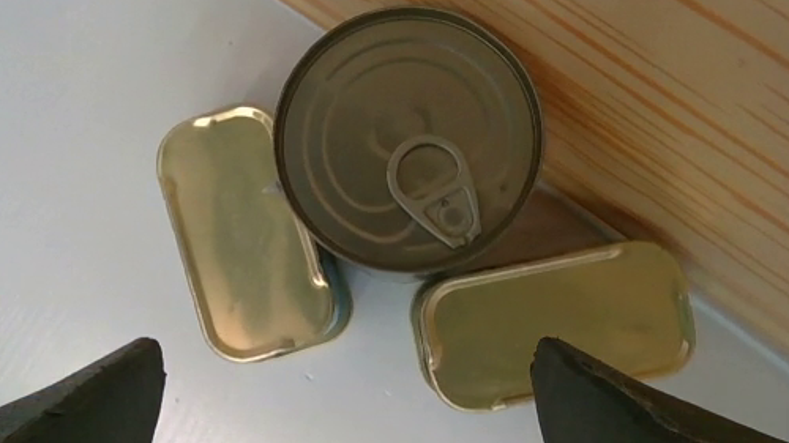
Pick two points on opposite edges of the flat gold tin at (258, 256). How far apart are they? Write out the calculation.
True size ~ 9.6 cm
Edge pixels: (216, 112), (287, 353)
Apparent size = sqrt((287 - 216)**2 + (353 - 112)**2) = 251 px
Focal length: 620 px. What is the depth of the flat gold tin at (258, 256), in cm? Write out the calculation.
Depth = focal length * true size / apparent size = 620 * 9.6 / 251 = 23.7 cm
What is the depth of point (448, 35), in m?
0.171
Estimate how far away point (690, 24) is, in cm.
12.5
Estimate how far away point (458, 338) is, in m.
0.223
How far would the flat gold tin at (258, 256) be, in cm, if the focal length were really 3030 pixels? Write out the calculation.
Depth = focal length * true size / apparent size = 3030 * 9.6 / 251 = 115.9 cm
